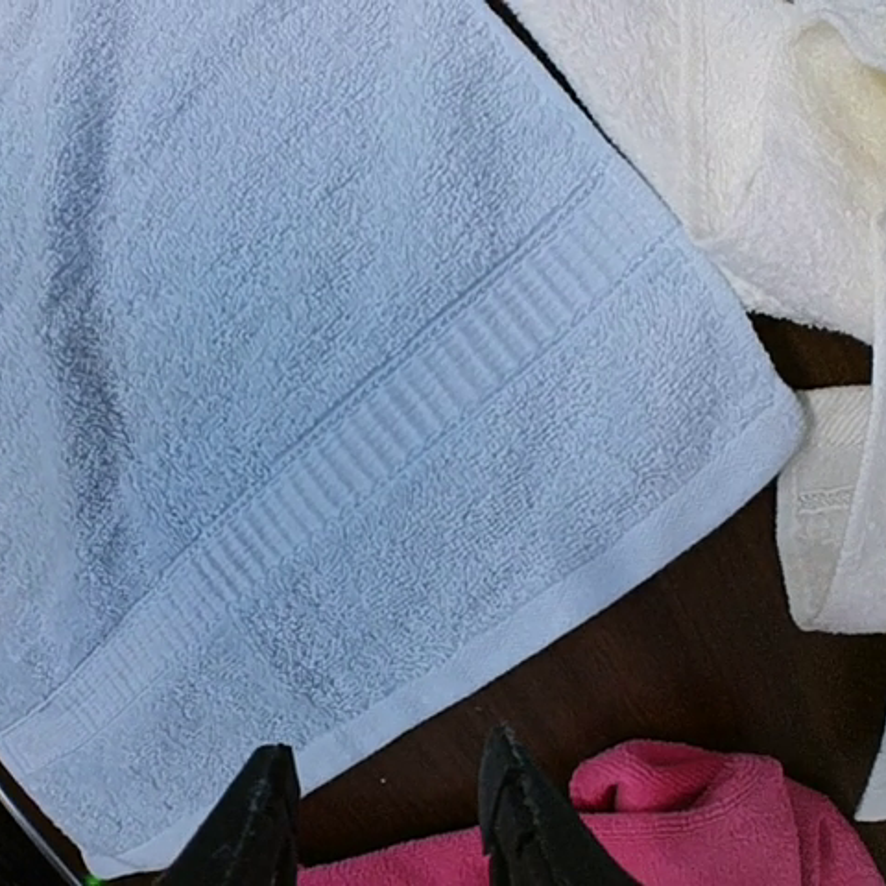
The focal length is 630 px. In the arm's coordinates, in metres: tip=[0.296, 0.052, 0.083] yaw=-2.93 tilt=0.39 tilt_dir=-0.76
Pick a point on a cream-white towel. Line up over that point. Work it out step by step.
Cream-white towel: at (790, 128)
Going straight down, the gripper lands at: (449, 616)
Offset right in the image ≈ 0.078 m
Offset up in the image ≈ 0.116 m
Image right, in the arm's axes = (cos(yaw), sin(yaw)) = (cos(-2.93), sin(-2.93)) = (-0.978, -0.210)
Image up, in the arm's axes = (-sin(yaw), cos(yaw)) = (0.210, -0.978)
Move = offset right × image right + offset up × image up = 0.078 × (-0.978, -0.210) + 0.116 × (0.210, -0.978) = (-0.052, -0.130) m
New position = tip + move = (0.296, 0.052) + (-0.052, -0.130) = (0.244, -0.078) m
Length of the move = √((-0.052)² + (-0.130)²) = 0.140 m
Lined up already (within 0.02 m)? 0.140 ≥ 0.02, so no
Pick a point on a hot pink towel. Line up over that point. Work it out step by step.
Hot pink towel: at (685, 816)
Going straight down, the gripper lands at: (449, 616)
Offset right in the image ≈ 0.066 m
Offset up in the image ≈ -0.045 m
Image right, in the arm's axes = (cos(yaw), sin(yaw)) = (cos(-2.93), sin(-2.93)) = (-0.978, -0.210)
Image up, in the arm's axes = (-sin(yaw), cos(yaw)) = (0.210, -0.978)
Move = offset right × image right + offset up × image up = 0.066 × (-0.978, -0.210) + (-0.045) × (0.210, -0.978) = (-0.074, 0.030) m
New position = tip + move = (0.296, 0.052) + (-0.074, 0.030) = (0.222, 0.082) m
Length of the move = √((-0.074)² + 0.030²) = 0.080 m
Lined up already (within 0.02 m)? 0.080 ≥ 0.02, so no
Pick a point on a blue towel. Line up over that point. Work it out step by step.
Blue towel: at (266, 370)
Going straight down, the gripper lands at: (449, 616)
Offset right in the image ≈ -0.049 m
Offset up in the image ≈ 0.067 m
Image right, in the arm's axes = (cos(yaw), sin(yaw)) = (cos(-2.93), sin(-2.93)) = (-0.978, -0.210)
Image up, in the arm's axes = (-sin(yaw), cos(yaw)) = (0.210, -0.978)
Move = offset right × image right + offset up × image up = -0.049 × (-0.978, -0.210) + 0.067 × (0.210, -0.978) = (0.062, -0.055) m
New position = tip + move = (0.296, 0.052) + (0.062, -0.055) = (0.358, -0.003) m
Length of the move = √(0.062² + (-0.055)²) = 0.083 m
Lined up already (within 0.02 m)? 0.083 ≥ 0.02, so no
